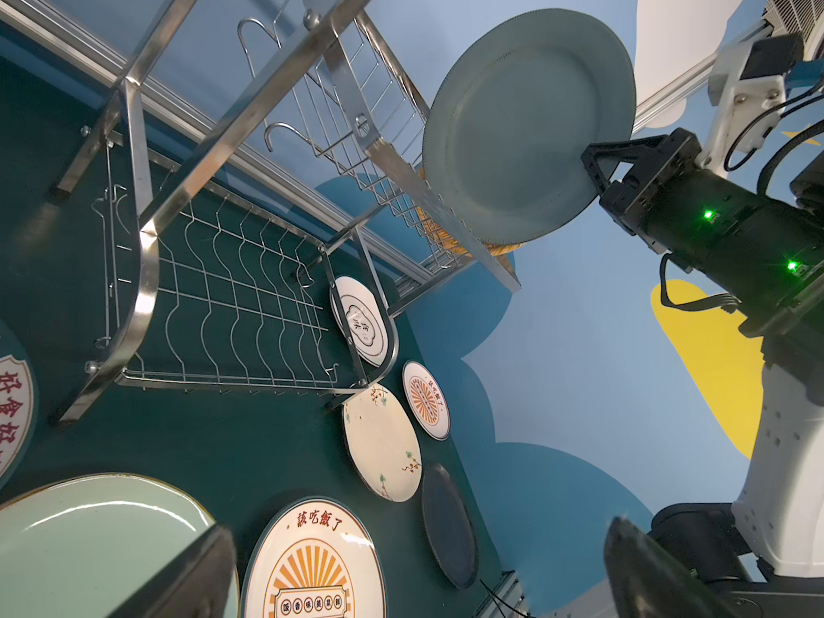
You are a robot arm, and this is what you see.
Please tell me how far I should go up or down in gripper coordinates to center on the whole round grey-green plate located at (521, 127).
Up: 0.079 m.
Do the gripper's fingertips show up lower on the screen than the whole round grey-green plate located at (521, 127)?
Yes.
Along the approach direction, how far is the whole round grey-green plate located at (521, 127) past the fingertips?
0.344 m.
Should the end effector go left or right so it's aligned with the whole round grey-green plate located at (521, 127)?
Right.
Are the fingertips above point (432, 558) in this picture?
Yes.
